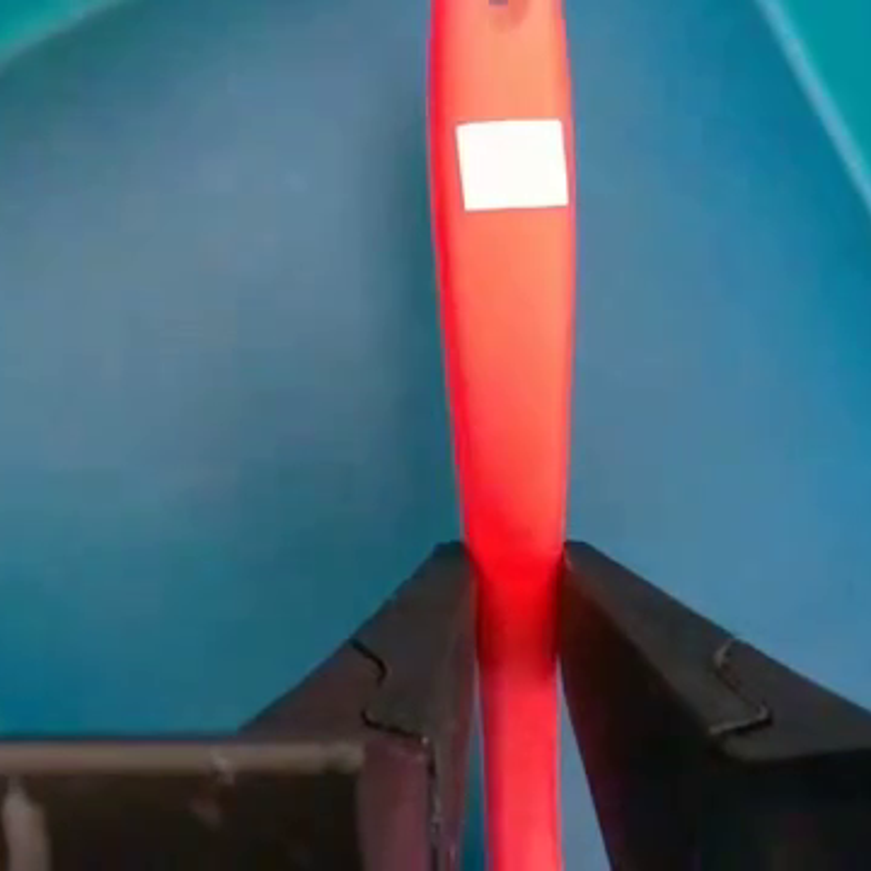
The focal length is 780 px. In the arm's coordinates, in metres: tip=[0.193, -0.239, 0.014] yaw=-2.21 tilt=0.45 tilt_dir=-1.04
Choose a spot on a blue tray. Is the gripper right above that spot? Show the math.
Blue tray: pixel (20, 364)
Going straight down, the gripper lands at: (511, 571)
Error right in the image ≈ -0.070 m
Error up in the image ≈ 0.029 m
Image right, in the arm's axes = (cos(yaw), sin(yaw)) = (cos(-2.21), sin(-2.21)) = (-0.597, -0.803)
Image up, in the arm's axes = (-sin(yaw), cos(yaw)) = (0.803, -0.597)
Move = error right · image right + error up · image up = -0.070 · (-0.597, -0.803) + 0.029 · (0.803, -0.597) = (0.065, 0.039) m
Target = tip + move = (0.193, -0.239) + (0.065, 0.039) = (0.258, -0.200) m
Length of the move = √(0.065² + 0.039²) = 0.076 m
Lined up (within 0.02 m)? 0.076 ≥ 0.02, so no
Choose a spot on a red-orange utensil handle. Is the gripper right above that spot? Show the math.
Red-orange utensil handle: pixel (506, 315)
Going straight down, the gripper lands at: (511, 571)
Error right in the image ≈ -0.007 m
Error up in the image ≈ 0.031 m
Image right, in the arm's axes = (cos(yaw), sin(yaw)) = (cos(-2.21), sin(-2.21)) = (-0.597, -0.803)
Image up, in the arm's axes = (-sin(yaw), cos(yaw)) = (0.803, -0.597)
Move = error right · image right + error up · image up = -0.007 · (-0.597, -0.803) + 0.031 · (0.803, -0.597) = (0.029, -0.013) m
Target = tip + move = (0.193, -0.239) + (0.029, -0.013) = (0.222, -0.252) m
Length of the move = √(0.029² + (-0.013)²) = 0.032 m
Lined up (within 0.02 m)? 0.032 ≥ 0.02, so no
